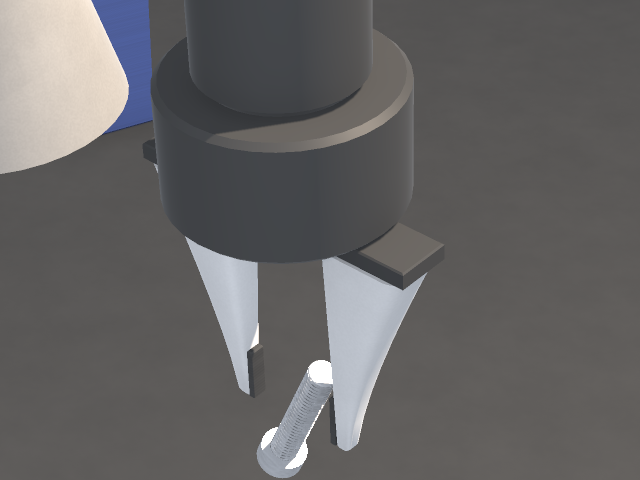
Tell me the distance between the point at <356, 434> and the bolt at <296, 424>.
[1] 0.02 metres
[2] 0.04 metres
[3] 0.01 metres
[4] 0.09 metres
1
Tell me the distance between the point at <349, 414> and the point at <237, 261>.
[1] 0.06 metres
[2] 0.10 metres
1
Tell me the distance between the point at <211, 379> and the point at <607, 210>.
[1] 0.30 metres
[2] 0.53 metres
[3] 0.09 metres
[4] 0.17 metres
2
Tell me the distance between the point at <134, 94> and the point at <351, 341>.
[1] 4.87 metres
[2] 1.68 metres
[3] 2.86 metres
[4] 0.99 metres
2
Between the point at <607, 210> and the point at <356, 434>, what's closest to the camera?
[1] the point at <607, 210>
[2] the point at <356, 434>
2
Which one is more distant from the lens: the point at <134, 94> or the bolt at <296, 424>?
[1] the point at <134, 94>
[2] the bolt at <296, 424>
1
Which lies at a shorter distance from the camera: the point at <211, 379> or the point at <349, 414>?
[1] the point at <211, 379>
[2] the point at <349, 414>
2
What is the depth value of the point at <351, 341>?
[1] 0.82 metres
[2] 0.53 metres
2
